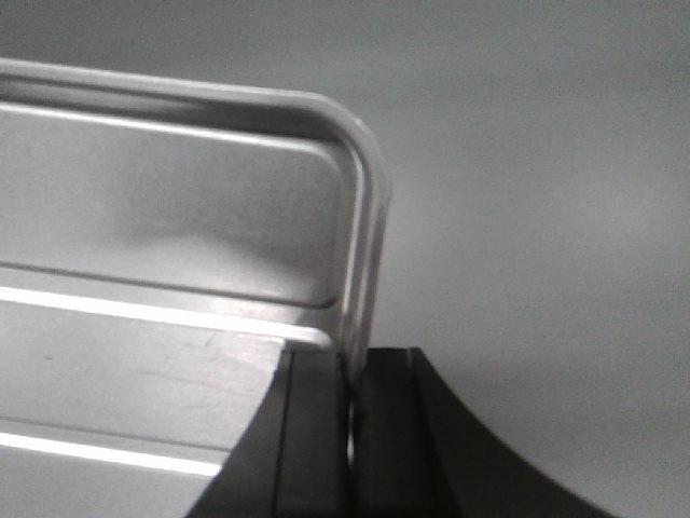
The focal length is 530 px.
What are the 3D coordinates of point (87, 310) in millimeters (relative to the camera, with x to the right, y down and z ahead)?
(-66, 18, 138)

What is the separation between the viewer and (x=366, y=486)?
0.250 ft

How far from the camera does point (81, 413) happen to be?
0.490 ft

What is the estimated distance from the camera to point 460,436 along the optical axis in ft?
0.262

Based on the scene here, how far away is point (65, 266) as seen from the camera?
0.135 meters

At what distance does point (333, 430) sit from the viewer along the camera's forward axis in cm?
8.5

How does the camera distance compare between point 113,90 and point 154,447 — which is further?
point 154,447

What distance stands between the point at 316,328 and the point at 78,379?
2.74 inches

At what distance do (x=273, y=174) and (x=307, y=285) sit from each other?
0.092 ft

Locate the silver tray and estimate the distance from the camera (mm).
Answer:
[162, 217], 128 mm

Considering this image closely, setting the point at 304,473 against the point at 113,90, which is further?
the point at 113,90

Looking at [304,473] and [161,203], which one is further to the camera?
[161,203]

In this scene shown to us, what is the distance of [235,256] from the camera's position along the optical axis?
0.130 m

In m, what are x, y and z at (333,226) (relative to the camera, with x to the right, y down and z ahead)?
(-0.002, -0.004, 0.124)

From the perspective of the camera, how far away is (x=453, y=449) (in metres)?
0.076

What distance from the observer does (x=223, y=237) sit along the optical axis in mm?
129

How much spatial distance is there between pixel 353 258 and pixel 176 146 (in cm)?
4.8
